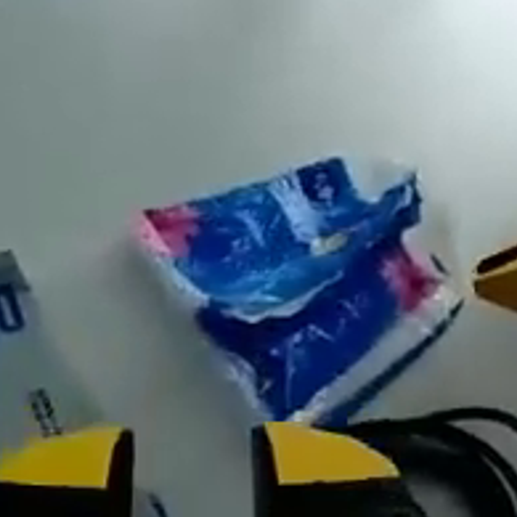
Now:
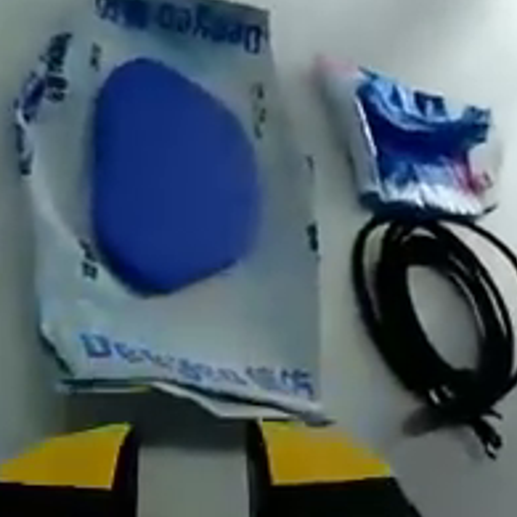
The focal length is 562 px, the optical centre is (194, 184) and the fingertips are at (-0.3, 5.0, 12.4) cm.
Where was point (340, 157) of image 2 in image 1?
[210, 398]
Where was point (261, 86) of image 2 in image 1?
[42, 391]
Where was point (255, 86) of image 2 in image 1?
[35, 394]
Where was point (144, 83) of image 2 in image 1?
out of view
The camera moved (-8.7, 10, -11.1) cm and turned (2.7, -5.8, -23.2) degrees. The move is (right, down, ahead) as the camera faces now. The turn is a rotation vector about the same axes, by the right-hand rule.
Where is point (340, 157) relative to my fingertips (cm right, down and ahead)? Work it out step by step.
Match in image 1: (210, 398)
Lens distortion: noticeable, but triangulation still works here
With the camera's turn undone = (210, 398) rotated by (-2.7, 5.8, 23.2) degrees = (174, 428)
Parallax in y = 428 - 157 = 271 px
Pixels from centre = 428 - 184 = 244 px
Depth = (focal length · move down - pixels from centre · move ahead) / parallax = (562 · 10 - 244 · (-11.1)) / 271 = (5620 - (-2708.4)) / 271 = 8328.4 / 271 = 30.7 cm
Right of the camera ≈ 8.2 cm
Down from the camera ≈ -1.5 cm
From the fingertips = (right, down, depth) - fingertips = (8.2, -1.5, 30.7) - (-0.3, 5.0, 12.4) = (8.5, -6.5, 18.3) cm
Between the fingers? no
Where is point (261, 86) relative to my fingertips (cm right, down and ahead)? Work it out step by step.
Match in image 1: (42, 391)
Lens distortion: noticeable, but triangulation still works here
With the camera's turn undone = (42, 391) rotated by (-2.7, 5.8, 23.2) degrees = (25, 349)
Parallax in y = 349 - 86 = 263 px
Pixels from centre = 349 - 184 = 165 px
Depth = (focal length · move down - pixels from centre · move ahead) / parallax = (562 · 10 - 165 · (-11.1)) / 263 = (5620 - (-1831.5)) / 263 = 7451.5 / 263 = 28.3 cm
Right of the camera = (x - centre x) · depth / focal length = (261 - 194) · 28.3 / 562 = 3.4 cm
Down from the camera = (y - centre y) · depth / focal length = (86 - 184) · 28.3 / 562 = -4.9 cm
From the fingertips = (right, down, depth) - fingertips = (3.4, -4.9, 28.3) - (-0.3, 5.0, 12.4) = (3.7, -9.9, 15.9) cm
Between the fingers? no
